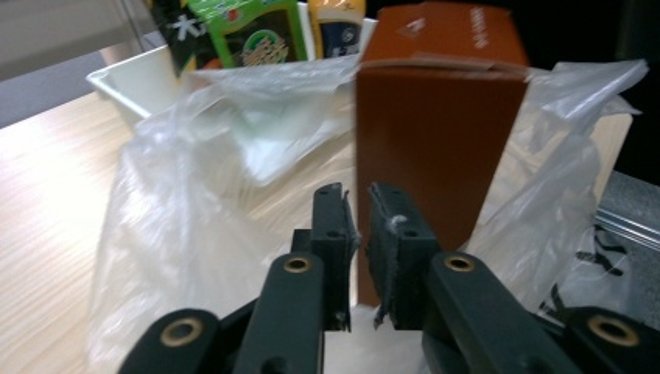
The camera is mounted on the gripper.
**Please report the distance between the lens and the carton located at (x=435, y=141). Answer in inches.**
4.3

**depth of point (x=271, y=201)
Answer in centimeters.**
31.0

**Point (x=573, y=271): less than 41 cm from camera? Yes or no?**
yes

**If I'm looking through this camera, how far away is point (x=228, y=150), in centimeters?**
25.3

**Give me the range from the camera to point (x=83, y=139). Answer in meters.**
0.399

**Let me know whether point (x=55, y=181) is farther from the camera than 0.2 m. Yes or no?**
yes

